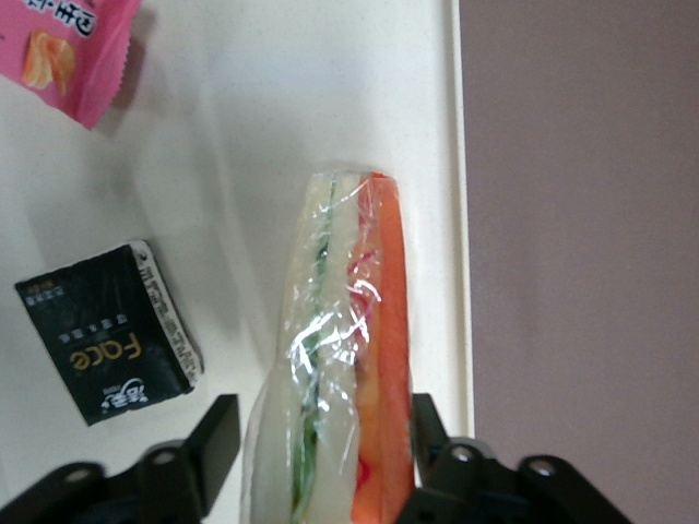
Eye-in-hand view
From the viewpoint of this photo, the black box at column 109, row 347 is 18.2cm away.
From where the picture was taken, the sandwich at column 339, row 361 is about 13.8cm away.
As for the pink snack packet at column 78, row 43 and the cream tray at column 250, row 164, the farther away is the cream tray.
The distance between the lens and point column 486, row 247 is 21.0cm.
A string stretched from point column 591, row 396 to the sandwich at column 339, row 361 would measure 16.6cm.
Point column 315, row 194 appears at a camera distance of 18.2cm.
